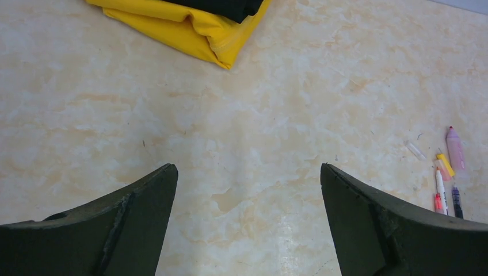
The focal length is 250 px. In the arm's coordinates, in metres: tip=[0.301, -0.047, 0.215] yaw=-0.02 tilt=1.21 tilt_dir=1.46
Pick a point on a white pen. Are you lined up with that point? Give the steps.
White pen: at (441, 190)
Spot straight below the gripper: (212, 200)
Gap right in the image ≈ 0.390 m
Gap up in the image ≈ 0.025 m
Image right, in the arm's axes = (cos(yaw), sin(yaw)) = (cos(-0.02), sin(-0.02)) = (1.000, -0.020)
Image up, in the arm's axes = (-sin(yaw), cos(yaw)) = (0.020, 1.000)
Move = gap right × image right + gap up × image up = 0.390 × (1.000, -0.020) + 0.025 × (0.020, 1.000) = (0.391, 0.017) m
New position = tip + move = (0.301, -0.047) + (0.391, 0.017) = (0.692, -0.030) m
Distance to move = √(0.391² + 0.017²) = 0.391 m
Lined up (within 0.02 m)? 0.391 ≥ 0.02, so no
